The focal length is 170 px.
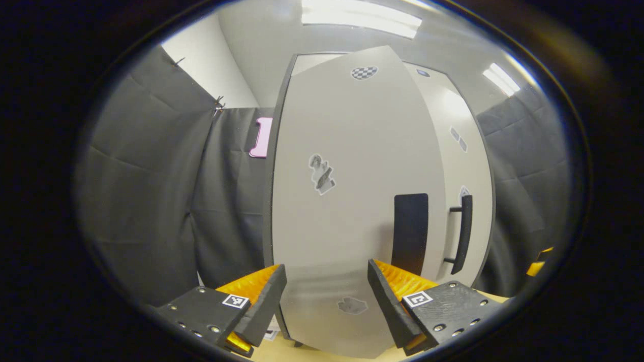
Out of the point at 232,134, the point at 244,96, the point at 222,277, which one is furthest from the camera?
the point at 244,96

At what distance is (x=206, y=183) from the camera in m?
0.806

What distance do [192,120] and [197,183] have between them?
46.8cm

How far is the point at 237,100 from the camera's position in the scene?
1929 mm

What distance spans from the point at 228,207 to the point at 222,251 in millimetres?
306

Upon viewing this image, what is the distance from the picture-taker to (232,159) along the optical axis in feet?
2.988

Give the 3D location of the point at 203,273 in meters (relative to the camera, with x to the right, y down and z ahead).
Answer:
(-0.731, 0.638, 0.632)

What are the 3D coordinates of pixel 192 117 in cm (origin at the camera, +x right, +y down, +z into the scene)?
(-82.3, -46.6, 70.8)

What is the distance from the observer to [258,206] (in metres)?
0.882

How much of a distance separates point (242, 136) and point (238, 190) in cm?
42.3

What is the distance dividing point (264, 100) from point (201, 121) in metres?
2.389

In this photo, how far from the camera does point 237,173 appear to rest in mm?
898

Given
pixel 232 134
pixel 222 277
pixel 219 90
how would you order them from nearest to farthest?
pixel 222 277 < pixel 232 134 < pixel 219 90

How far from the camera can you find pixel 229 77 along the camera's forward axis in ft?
5.226

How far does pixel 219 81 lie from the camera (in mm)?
1399

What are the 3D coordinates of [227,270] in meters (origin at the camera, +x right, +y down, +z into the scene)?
(-0.557, 0.600, 0.700)

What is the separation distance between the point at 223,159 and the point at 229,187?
0.215 m

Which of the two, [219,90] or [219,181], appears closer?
[219,181]

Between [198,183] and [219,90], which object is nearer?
[198,183]

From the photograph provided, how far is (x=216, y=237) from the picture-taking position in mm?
740

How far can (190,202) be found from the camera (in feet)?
2.350

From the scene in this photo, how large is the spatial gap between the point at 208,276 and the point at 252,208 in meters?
0.608

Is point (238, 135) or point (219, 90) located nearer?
point (238, 135)
